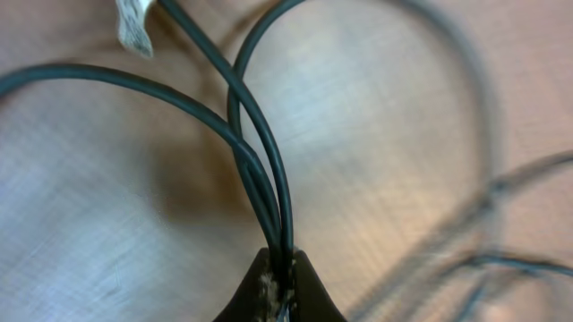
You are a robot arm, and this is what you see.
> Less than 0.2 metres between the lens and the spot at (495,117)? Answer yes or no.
yes
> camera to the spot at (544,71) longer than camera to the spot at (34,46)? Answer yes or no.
yes
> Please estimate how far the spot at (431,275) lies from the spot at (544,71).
About 0.110 metres apart.
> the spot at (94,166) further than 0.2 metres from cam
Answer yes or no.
no
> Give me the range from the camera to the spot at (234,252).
Looks like 0.112 metres.
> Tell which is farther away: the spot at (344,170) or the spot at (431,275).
The spot at (431,275) sits farther back.
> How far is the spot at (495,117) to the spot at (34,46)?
Straight line: 0.172 metres.
